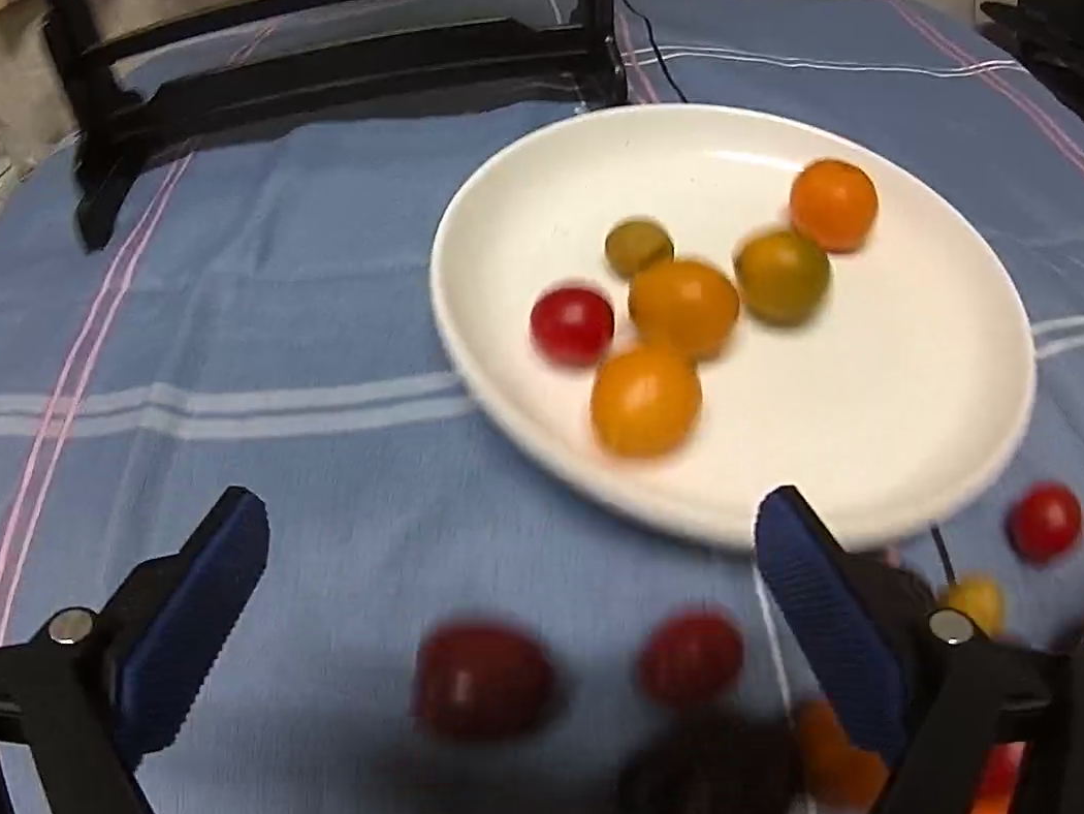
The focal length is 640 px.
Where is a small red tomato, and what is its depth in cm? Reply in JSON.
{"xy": [573, 320], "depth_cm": 22.2}
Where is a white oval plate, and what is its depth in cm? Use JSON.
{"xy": [894, 405], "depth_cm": 21.6}
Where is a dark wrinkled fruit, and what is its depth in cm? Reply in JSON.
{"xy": [716, 782], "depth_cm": 11.8}
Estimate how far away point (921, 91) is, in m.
0.413
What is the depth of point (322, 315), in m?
0.278
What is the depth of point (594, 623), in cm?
17.5
